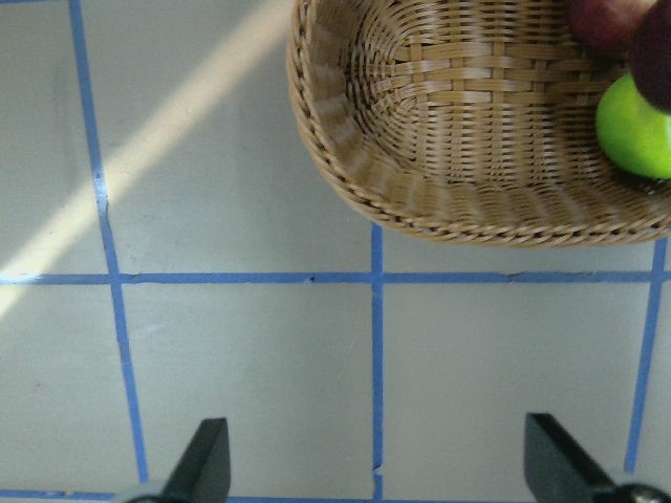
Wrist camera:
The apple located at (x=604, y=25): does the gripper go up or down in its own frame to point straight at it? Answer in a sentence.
To aim directly at the apple located at (x=604, y=25), the end effector must shift, in its own frame, up.

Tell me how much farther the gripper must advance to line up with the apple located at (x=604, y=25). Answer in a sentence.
For the fingertips to be even with the apple located at (x=604, y=25), the arm must advance 0.179m.

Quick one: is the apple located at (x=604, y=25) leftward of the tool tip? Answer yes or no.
no

